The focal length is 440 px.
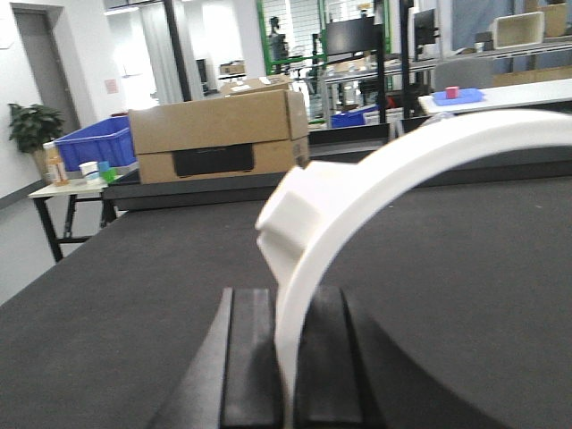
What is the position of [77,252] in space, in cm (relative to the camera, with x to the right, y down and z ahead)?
(-50.1, 12.2, 106.4)

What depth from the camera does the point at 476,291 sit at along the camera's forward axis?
2.197 feet

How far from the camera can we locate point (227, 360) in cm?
8.4

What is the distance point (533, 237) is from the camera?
0.791m

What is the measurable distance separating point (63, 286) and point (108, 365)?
343mm

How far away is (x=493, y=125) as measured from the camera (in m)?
0.084

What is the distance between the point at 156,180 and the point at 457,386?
98.3 centimetres

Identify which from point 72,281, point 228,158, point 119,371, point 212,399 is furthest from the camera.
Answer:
point 228,158

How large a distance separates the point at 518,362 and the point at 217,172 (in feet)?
2.882

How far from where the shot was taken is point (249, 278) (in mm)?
815

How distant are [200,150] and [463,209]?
0.686 m

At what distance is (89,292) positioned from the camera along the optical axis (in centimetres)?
86.8

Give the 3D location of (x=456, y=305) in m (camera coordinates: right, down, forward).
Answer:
(0.247, 0.151, 0.646)

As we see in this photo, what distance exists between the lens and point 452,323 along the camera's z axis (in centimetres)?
61.1

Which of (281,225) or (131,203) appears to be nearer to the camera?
(281,225)

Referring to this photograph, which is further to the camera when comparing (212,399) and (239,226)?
(239,226)

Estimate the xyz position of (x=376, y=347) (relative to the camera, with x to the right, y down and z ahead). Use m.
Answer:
(0.017, 0.028, 0.085)

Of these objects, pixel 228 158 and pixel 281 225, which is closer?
pixel 281 225

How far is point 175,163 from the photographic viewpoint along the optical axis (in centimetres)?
123.7

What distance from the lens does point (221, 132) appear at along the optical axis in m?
1.182

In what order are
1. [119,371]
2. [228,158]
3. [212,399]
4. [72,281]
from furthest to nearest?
[228,158]
[72,281]
[119,371]
[212,399]

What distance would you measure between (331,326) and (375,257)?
743 mm

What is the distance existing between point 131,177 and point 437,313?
1.118 meters
